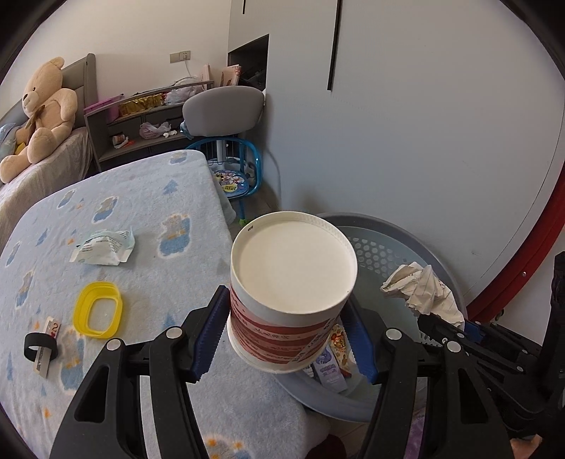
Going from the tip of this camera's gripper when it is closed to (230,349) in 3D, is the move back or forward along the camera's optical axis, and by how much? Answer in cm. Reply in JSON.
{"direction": "forward", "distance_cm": 4.8}

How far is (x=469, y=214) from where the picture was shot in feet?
0.784

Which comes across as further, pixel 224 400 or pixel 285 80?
pixel 285 80

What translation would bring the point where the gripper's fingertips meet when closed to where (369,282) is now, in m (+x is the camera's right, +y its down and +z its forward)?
(0.149, 0.037, 0.220)

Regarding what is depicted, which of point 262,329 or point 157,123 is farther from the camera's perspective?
point 157,123

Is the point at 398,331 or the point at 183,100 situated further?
the point at 183,100

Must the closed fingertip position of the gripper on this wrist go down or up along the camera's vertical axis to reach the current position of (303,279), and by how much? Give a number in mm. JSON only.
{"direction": "up", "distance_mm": 19}

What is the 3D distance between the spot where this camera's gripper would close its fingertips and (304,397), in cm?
8.5

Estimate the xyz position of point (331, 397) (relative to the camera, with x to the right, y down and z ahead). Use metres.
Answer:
(0.034, 0.114, 0.126)

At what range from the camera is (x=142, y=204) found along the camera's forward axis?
328mm

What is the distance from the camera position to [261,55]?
119.3 centimetres

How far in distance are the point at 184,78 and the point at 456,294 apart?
6.067 feet

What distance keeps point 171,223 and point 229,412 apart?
0.871ft

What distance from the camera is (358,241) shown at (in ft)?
1.049

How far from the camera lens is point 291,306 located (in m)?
0.082

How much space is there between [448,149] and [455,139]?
23 mm

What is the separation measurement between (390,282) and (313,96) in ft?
1.910

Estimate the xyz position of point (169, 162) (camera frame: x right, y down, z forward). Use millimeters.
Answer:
(-280, -194, 456)

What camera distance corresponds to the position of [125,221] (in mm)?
295

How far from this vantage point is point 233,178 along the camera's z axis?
3.063ft

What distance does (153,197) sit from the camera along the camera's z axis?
1.131 ft

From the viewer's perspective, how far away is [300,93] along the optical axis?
0.578m

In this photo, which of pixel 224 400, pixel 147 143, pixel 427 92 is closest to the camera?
pixel 224 400

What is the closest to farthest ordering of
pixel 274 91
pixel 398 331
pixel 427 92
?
pixel 398 331, pixel 427 92, pixel 274 91

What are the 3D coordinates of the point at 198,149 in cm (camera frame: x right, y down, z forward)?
(-40.6, -43.8, 91.5)

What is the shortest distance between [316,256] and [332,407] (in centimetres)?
12.1

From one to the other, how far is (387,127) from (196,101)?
28.21 inches
